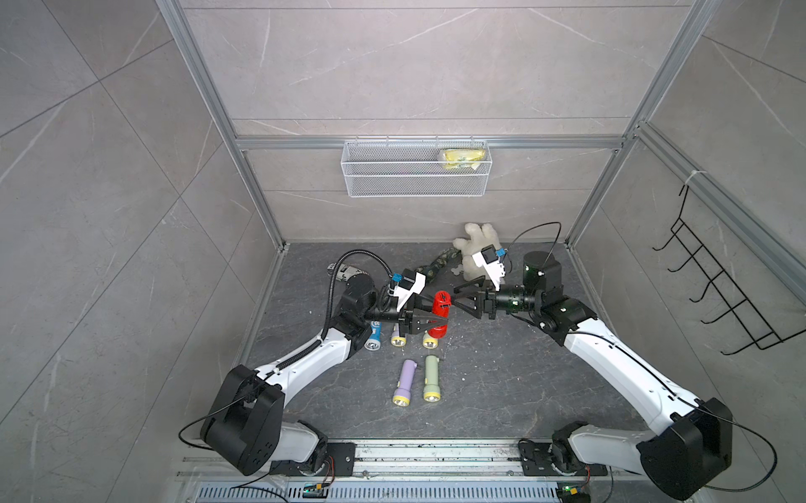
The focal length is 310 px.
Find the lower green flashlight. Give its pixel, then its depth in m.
(431, 392), 0.821 m
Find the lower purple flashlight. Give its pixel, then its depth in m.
(401, 398), 0.819 m
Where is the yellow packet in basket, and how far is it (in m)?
(454, 159), 0.868 m
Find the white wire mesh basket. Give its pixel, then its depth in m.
(437, 168), 0.915 m
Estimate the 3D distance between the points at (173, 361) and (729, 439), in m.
1.055
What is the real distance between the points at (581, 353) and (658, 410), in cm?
12.7
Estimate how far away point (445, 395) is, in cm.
85.5
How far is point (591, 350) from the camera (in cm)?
50.6
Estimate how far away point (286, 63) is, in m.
0.785
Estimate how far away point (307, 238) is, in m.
1.268
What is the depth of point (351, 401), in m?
0.845
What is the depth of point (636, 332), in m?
0.935
